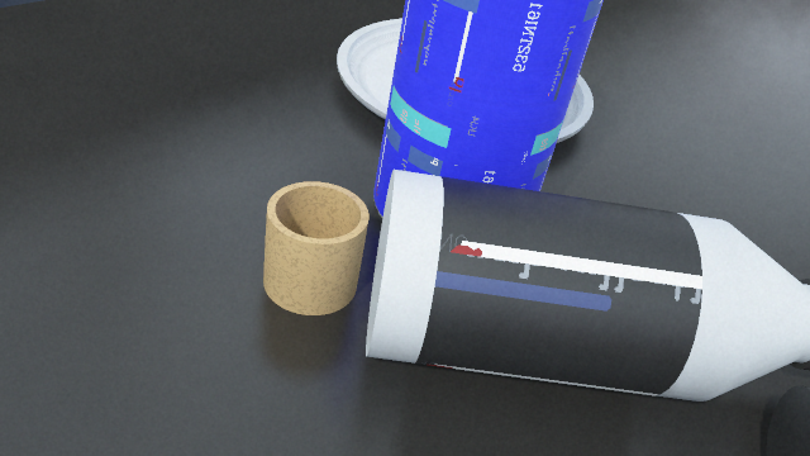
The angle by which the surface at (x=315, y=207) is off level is 90 deg.
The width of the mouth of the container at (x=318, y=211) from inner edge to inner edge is 3 cm.
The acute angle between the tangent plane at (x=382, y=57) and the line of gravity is 88 deg.
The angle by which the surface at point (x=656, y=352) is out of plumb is 11 deg.
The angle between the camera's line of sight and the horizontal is 38 deg.
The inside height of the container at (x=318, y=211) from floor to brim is 3 cm.
